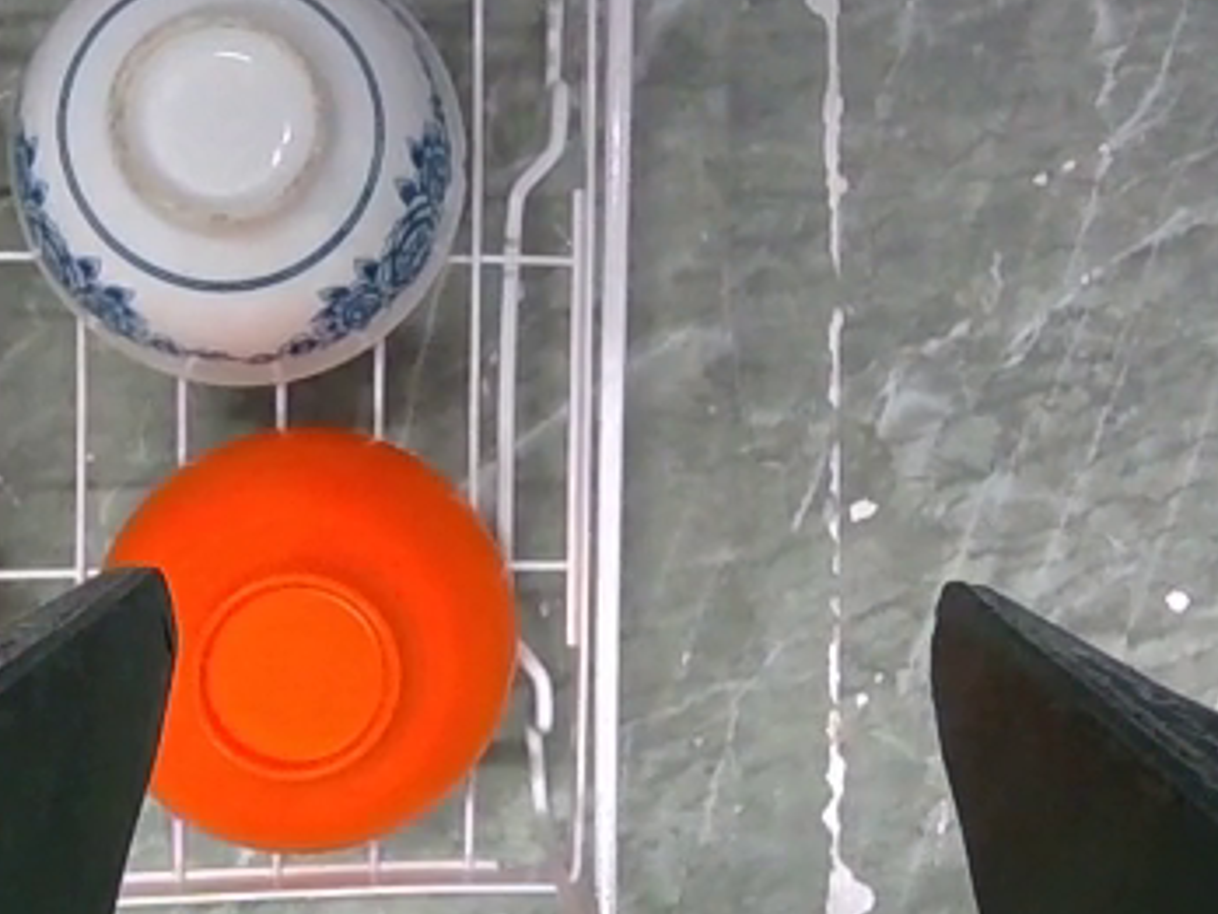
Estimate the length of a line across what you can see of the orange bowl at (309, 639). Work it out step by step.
Actual size ≈ 10.4 cm
Opposite edges: (285, 433), (360, 842)
Apparent size = sqrt((360 - 285)^2 + (842 - 433)^2) = 416 px
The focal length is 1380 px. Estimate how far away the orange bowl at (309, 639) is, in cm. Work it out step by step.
Depth = focal length * actual size / apparent size = 1380 * 10.4 / 416 = 34.5 cm
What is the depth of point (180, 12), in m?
0.32
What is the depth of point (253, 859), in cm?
41.4
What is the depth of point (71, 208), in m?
0.32
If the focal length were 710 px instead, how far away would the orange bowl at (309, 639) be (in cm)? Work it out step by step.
Depth = focal length * actual size / apparent size = 710 * 10.4 / 416 = 17.8 cm
